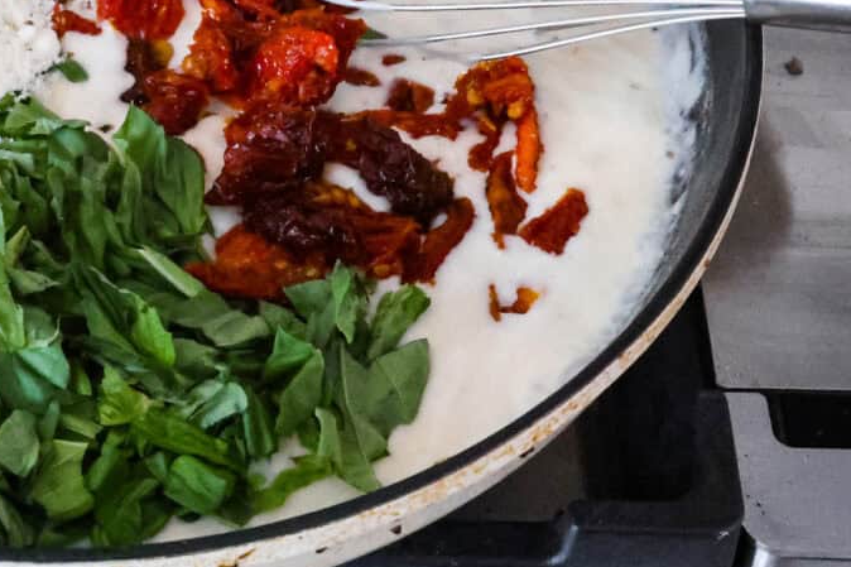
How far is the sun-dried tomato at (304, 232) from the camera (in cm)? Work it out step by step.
Edges: (244, 223), (355, 223)
Real size ≈ 2.2 cm
Size in pixels = 355 - 244 = 111 px
Focal length ≈ 2810 px
Distance = focal length × real size / size in pixels = 2810 × 2.2 / 111 = 55.7 cm
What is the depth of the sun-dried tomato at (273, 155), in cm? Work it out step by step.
Edges: (223, 157), (324, 157)
Real size ≈ 2.0 cm
Size in pixels = 324 - 223 = 101 px
Distance = focal length × real size / size in pixels = 2810 × 2.0 / 101 = 55.6 cm
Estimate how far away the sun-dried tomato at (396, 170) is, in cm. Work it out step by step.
Edges: (325, 115), (444, 212)
Real size ≈ 3.0 cm
Size in pixels = √((444 - 325)² + (212 - 115)²) = 154 px
Distance = focal length × real size / size in pixels = 2810 × 3.0 / 154 = 54.7 cm
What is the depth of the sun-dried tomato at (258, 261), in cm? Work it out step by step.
Edges: (189, 270), (327, 267)
Real size ≈ 2.7 cm
Size in pixels = √((327 - 189)² + (270 - 267)²) = 138 px
Distance = focal length × real size / size in pixels = 2810 × 2.7 / 138 = 55.0 cm
